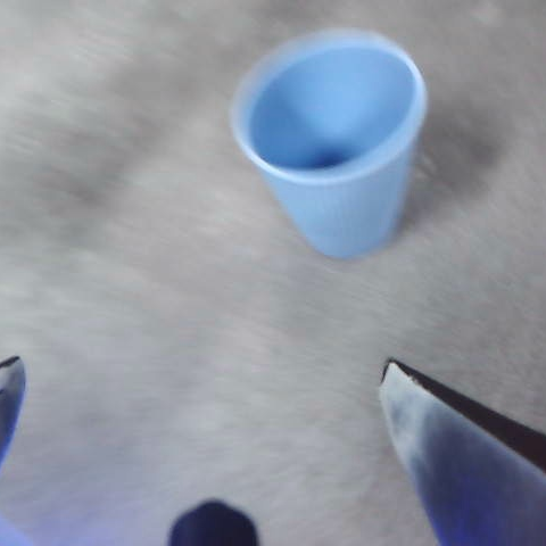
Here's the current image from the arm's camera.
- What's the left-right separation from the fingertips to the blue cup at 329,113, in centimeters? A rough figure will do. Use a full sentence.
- The lateral offset of the blue cup at 329,113 from the gripper fingertips is 6 centimeters right.
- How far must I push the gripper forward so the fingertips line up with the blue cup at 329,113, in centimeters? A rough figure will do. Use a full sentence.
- The forward distance from the fingertips along the gripper's pointing direction to the blue cup at 329,113 is 16 centimeters.
